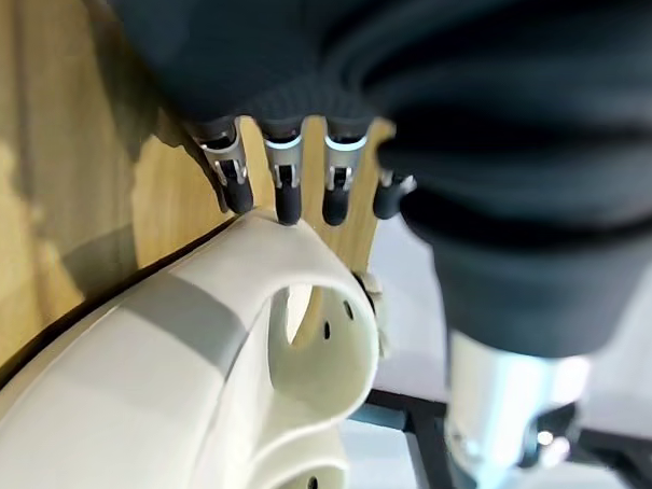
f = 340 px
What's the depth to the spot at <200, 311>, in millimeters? 61 mm
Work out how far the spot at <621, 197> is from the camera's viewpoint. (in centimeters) 3.7 cm
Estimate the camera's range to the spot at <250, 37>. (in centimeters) 4.1 cm
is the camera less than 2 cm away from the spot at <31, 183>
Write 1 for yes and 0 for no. 0
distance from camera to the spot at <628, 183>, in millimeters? 37 mm
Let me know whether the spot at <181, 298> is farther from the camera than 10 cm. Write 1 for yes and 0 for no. 0
